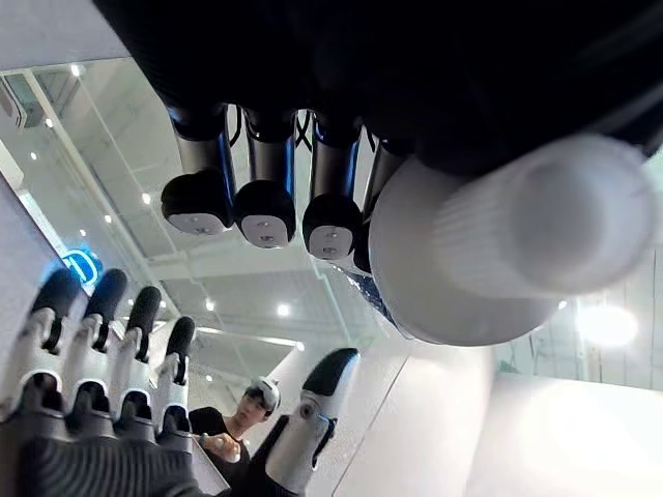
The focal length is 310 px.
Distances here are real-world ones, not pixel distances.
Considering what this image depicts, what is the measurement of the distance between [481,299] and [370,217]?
3.8 cm

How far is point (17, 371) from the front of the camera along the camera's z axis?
0.406 feet

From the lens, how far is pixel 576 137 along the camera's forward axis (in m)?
0.049

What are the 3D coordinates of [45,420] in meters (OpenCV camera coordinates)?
(-0.113, 0.064, 0.117)

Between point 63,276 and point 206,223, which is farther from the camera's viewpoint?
point 63,276

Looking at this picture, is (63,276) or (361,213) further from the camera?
(63,276)

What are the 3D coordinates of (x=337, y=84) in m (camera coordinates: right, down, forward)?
(0.000, -0.031, 0.056)

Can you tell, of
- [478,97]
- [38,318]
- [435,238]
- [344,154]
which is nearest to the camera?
[478,97]

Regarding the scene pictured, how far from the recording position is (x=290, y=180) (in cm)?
12.0

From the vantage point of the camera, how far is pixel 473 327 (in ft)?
0.273

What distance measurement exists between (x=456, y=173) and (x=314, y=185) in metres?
0.061

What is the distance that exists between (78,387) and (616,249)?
0.614 ft

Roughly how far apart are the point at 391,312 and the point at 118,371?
14.9 cm

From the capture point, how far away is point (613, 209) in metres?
0.048

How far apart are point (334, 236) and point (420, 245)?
0.040 metres

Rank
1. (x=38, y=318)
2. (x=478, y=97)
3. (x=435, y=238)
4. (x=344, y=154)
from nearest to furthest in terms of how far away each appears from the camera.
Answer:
(x=478, y=97) < (x=435, y=238) < (x=344, y=154) < (x=38, y=318)

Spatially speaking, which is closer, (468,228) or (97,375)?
(468,228)

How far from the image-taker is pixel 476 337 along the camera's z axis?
0.085m

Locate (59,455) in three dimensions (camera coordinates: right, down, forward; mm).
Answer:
(-104, 75, 113)

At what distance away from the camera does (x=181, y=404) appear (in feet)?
0.597

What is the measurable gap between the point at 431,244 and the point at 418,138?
0.027 m

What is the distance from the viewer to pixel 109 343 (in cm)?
16.3

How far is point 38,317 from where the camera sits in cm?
14.5
